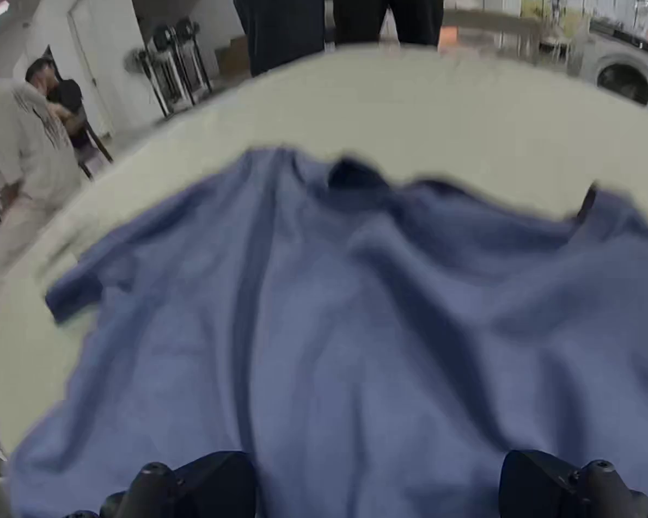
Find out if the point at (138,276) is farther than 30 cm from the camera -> no
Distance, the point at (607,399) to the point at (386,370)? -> ~11.3 cm
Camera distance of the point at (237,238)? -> ~20.0 cm
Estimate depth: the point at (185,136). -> ~44.2 cm
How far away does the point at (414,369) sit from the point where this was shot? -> ~13.0 cm
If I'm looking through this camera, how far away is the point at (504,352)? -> ~12.1 cm
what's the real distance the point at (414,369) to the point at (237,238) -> ~13.6 cm
